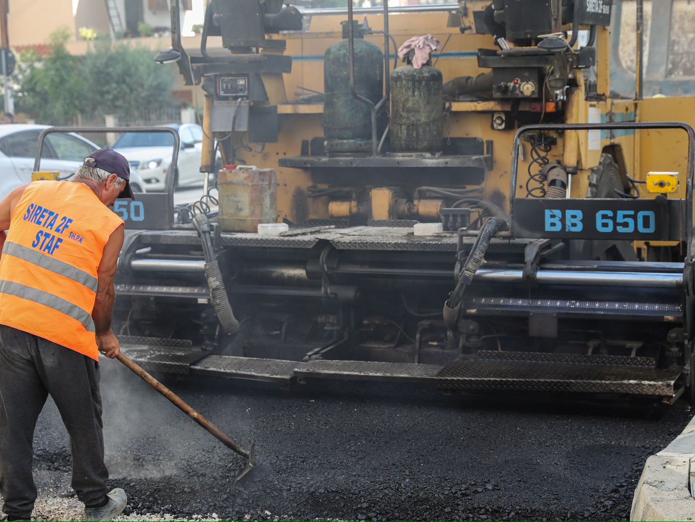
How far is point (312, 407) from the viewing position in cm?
512

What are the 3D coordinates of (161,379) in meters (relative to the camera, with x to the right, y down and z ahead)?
(-1.12, 0.71, 5.47)

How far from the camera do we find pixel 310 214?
661 cm

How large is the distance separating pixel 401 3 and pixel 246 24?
6.82 ft

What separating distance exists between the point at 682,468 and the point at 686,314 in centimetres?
145

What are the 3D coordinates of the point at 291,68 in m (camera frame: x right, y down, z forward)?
(-0.42, -1.44, 6.78)

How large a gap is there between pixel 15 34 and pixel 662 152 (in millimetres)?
30142

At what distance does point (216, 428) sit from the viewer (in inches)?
170

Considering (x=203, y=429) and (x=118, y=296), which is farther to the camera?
(x=118, y=296)

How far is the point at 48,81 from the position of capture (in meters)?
28.6

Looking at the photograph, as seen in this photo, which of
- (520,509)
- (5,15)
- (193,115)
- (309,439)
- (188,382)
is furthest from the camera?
(193,115)

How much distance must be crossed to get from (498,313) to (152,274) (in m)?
2.22

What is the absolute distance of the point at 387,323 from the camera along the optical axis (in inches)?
228

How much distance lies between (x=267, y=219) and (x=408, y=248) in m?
1.10

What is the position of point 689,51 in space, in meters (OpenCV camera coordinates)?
(4.08, -2.50, 10.73)

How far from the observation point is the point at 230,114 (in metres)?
6.39

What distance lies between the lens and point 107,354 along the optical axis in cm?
377

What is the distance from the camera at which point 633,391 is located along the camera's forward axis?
14.8ft

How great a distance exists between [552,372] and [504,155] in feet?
6.24

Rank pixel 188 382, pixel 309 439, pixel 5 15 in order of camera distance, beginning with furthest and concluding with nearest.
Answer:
pixel 5 15, pixel 188 382, pixel 309 439

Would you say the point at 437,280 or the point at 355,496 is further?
the point at 437,280

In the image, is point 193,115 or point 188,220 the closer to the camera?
point 188,220

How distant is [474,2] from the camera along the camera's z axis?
20.8 feet
